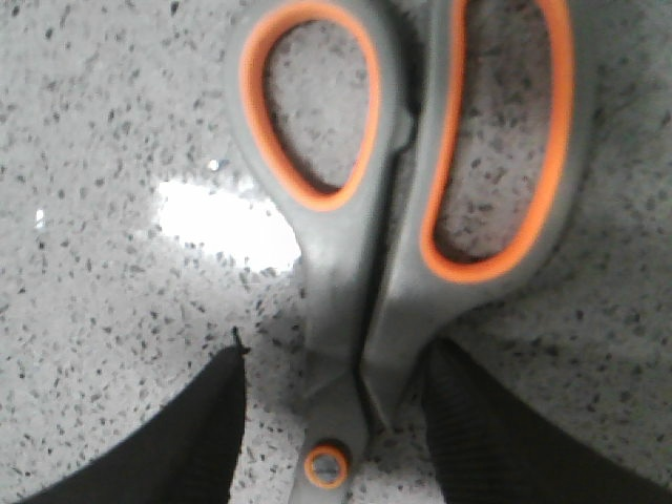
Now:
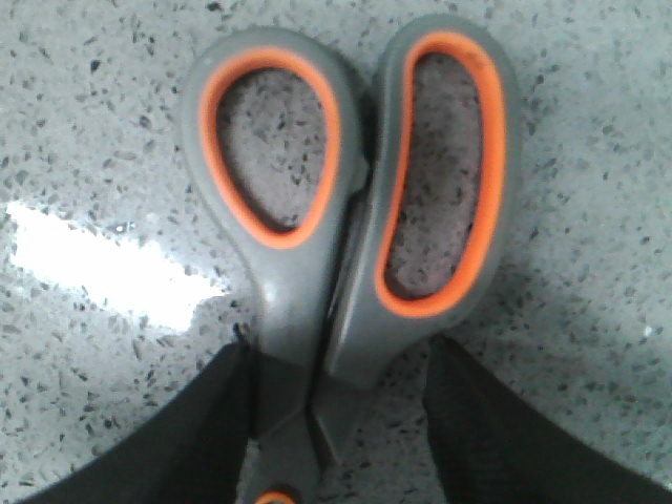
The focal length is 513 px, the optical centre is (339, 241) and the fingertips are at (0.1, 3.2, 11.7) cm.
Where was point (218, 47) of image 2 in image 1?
[256, 5]
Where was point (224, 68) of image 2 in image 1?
[262, 26]
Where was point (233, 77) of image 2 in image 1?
[274, 34]
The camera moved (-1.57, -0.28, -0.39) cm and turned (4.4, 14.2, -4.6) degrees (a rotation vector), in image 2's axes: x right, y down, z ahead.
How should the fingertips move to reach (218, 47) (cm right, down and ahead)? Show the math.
In image 1: (256, 5)
Lens distortion: small
Corrected for the turn = (256, 5) rotated by (-4.4, -14.2, 4.6) degrees = (142, 26)
Shift in x = 142 - 218 = -76 px
Pixels from centre = 142 - 339 = -197 px
Depth = (focal length * move right - pixels from centre * move ahead) / shift = (513 * (-1.57) - (-197) * (-0.39)) / (-76) = (-805.41 - 76.83) / (-76) = -882.24 / (-76) = 11.6 cm
Right of the camera = (x - centre x) * depth / focal length = (218 - 339) * 11.6 / 513 = -2.7 cm
Down from the camera = (y - centre y) * depth / focal length = (47 - 241) * 11.6 / 513 = -4.4 cm
Offset = (right, down, depth) - fingertips = (-2.7, -4.4, 11.6) - (0.1, 3.2, 11.7) = (-2.8, -7.6, -0.1) cm
Would closing now pinch that exact spot? no
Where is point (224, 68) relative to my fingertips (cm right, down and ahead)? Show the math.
In image 1: (262, 26)
Lens distortion: small
Corrected for the turn = (262, 26) rotated by (-4.4, -14.2, 4.6) degrees = (146, 48)
Shift in x = 146 - 224 = -78 px
Pixels from centre = 146 - 339 = -193 px
Depth = (focal length * move right - pixels from centre * move ahead) / shift = (513 * (-1.57) - (-193) * (-0.39)) / (-78) = (-805.41 - 75.27) / (-78) = -880.68 / (-78) = 11.3 cm
Right of the camera = (x - centre x) * depth / focal length = (224 - 339) * 11.3 / 513 = -2.5 cm
Down from the camera = (y - centre y) * depth / focal length = (68 - 241) * 11.3 / 513 = -3.8 cm
Offset = (right, down, depth) - fingertips = (-2.5, -3.8, 11.3) - (0.1, 3.2, 11.7) = (-2.6, -7.0, -0.4) cm
Would closing now pinch that exact spot? no
